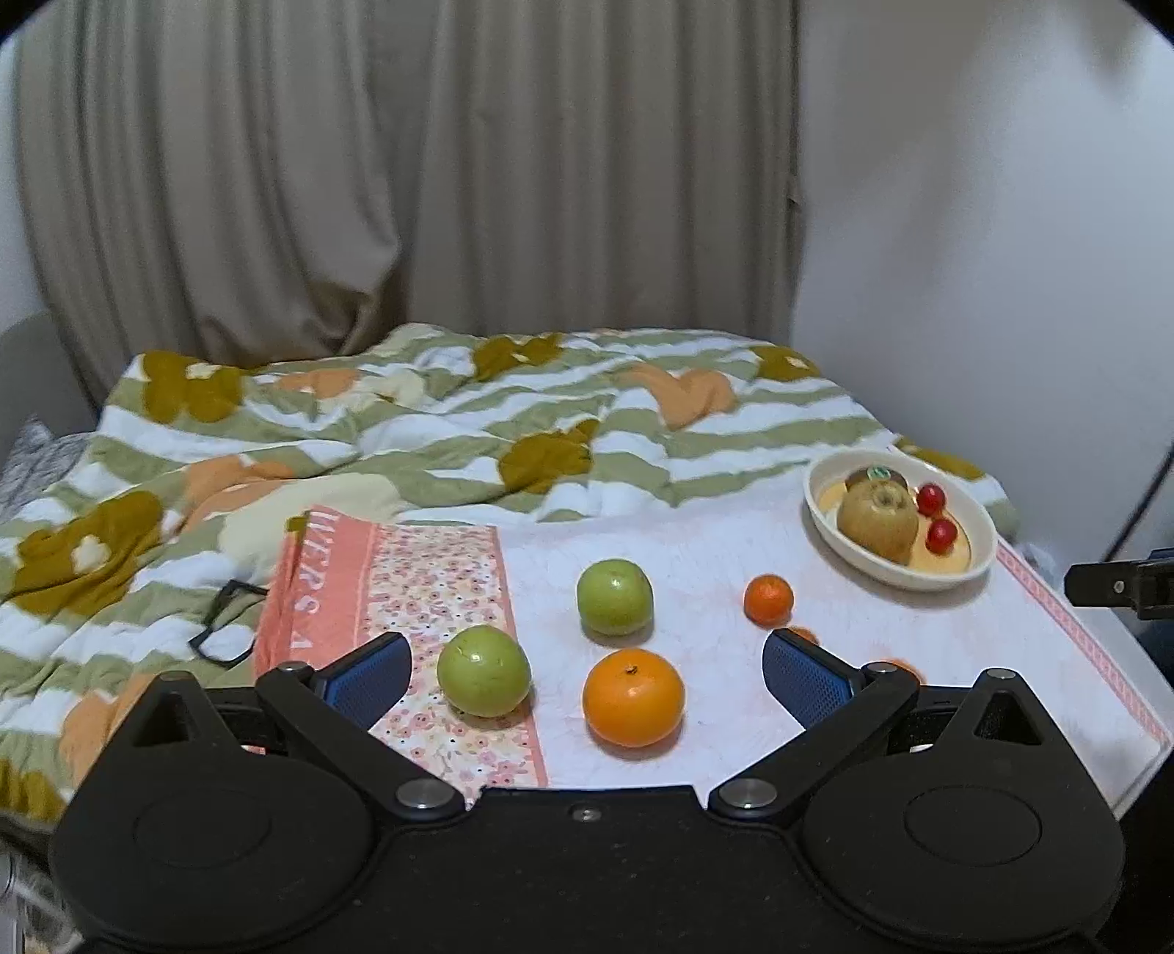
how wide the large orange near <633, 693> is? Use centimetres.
From the image, the width of the large orange near <633, 693> is estimated at 5.7 centimeters.

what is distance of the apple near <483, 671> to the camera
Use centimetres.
The range from the camera to the apple near <483, 671> is 29.5 centimeters.

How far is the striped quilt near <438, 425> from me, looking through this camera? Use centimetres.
The estimated depth of the striped quilt from the camera is 92.0 centimeters.

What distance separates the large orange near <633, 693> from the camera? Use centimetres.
Measured from the camera, the large orange near <633, 693> is 28.3 centimeters away.

